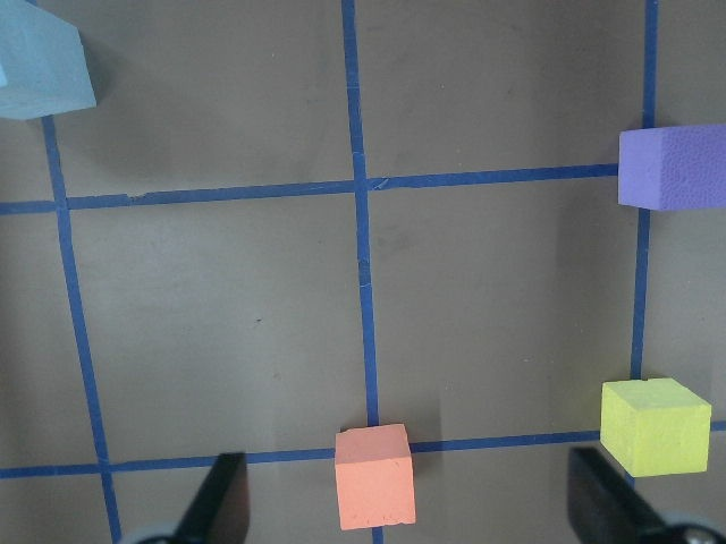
[request] From where this photo was taken, how far away is point (495, 275) in centimetres? Leave out the unit.
[reply] 44.9
[request] From where this photo was taken, how far away is point (146, 342) in centimetres? Leave out the unit.
[reply] 45.3
[request] From where this photo was taken, how far away is point (576, 262) in centimetres? Leave out the unit.
[reply] 44.8
[request] From where this photo was taken, how far away is point (251, 323) in centimetres? Leave out the unit.
[reply] 45.2
[request] From where this photo was taken, how far away is point (45, 328) in centimetres? Leave out the unit.
[reply] 44.8
[request] From where this photo was taken, how far away is point (666, 40) in centimetres? Leave out the unit.
[reply] 41.4
[request] distance camera point (246, 43)
Report lengths in centimetres. Leave out the unit.
[reply] 40.7
[request] Distance between point (251, 323) and point (666, 40) please
Report lengths in centimetres. Leave out the unit.
[reply] 40.7
